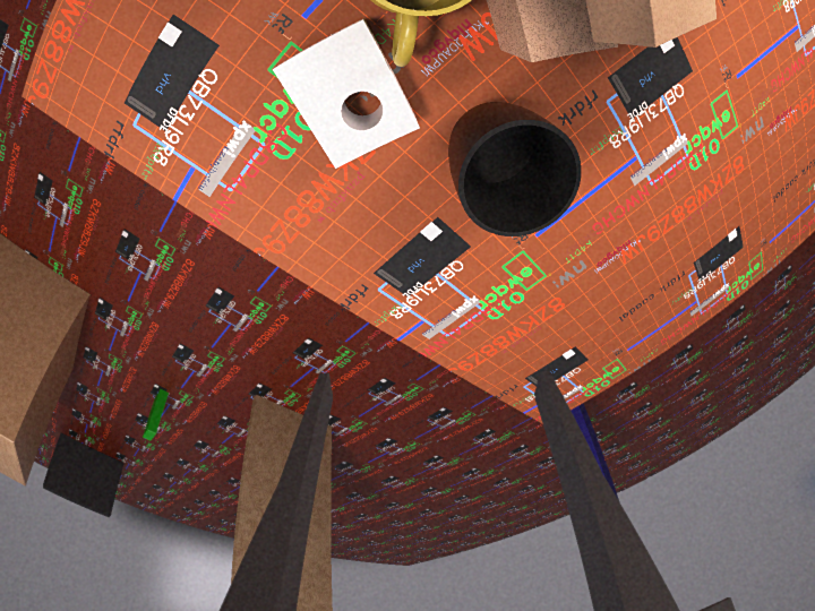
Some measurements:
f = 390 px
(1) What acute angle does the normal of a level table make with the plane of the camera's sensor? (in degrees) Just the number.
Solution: 47
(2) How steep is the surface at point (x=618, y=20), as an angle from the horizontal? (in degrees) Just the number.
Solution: 58
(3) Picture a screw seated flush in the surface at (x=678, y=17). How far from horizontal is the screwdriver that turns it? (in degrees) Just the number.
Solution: 58
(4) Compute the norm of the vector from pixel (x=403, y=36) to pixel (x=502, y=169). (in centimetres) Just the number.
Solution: 18
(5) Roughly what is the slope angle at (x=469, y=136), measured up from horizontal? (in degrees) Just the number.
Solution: 89
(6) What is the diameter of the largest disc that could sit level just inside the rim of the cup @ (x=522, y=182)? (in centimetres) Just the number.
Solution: 9
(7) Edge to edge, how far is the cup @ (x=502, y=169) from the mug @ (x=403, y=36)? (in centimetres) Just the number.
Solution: 7
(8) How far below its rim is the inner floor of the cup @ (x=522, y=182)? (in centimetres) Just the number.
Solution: 8
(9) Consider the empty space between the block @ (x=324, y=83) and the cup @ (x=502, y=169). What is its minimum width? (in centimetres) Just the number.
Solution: 3
